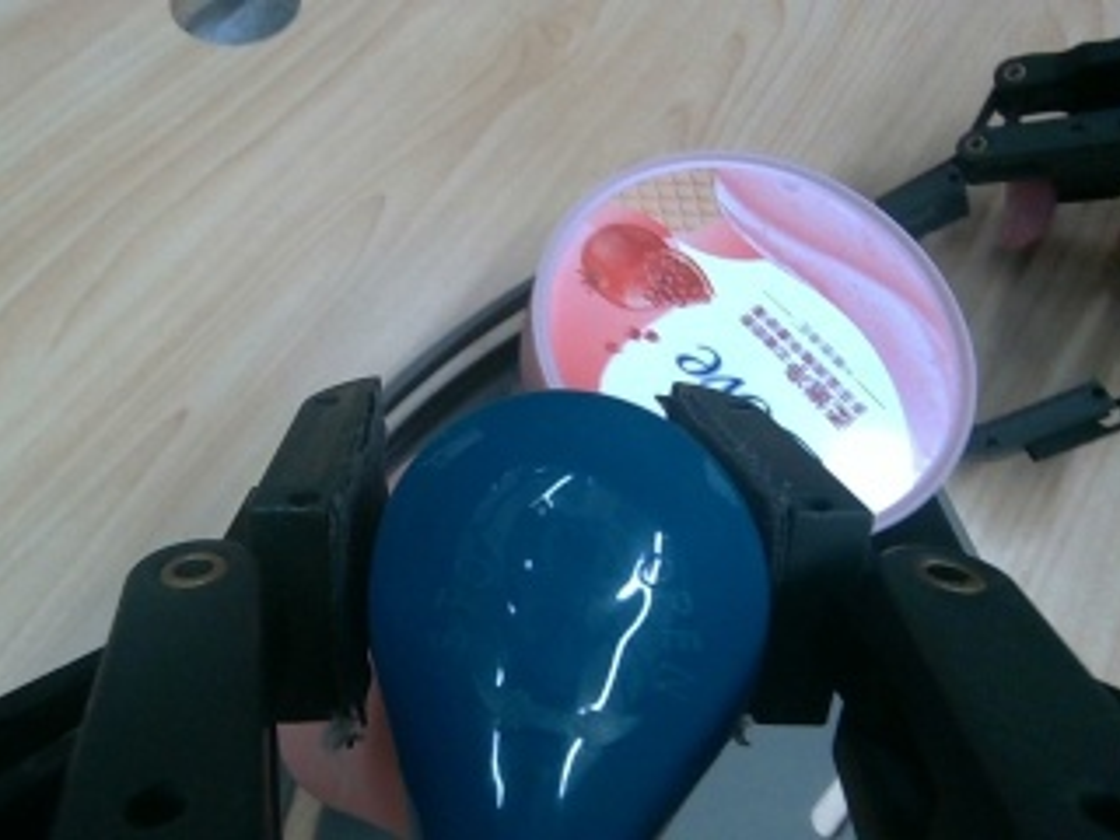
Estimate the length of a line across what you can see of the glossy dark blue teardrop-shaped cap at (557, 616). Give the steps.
Physical size ≈ 4.0 cm
Edges: (372, 616), (768, 616)
Apparent size = 768 - 372 = 396 px
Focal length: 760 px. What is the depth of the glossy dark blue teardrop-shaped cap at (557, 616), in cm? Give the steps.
Distance = focal length * physical size / apparent size = 760 * 4.0 / 396 = 7.7 cm
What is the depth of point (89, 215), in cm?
25.1
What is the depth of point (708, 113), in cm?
28.5
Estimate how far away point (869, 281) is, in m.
0.169
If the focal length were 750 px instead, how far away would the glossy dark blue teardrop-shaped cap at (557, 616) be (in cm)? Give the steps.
Distance = focal length * physical size / apparent size = 750 * 4.0 / 396 = 7.6 cm
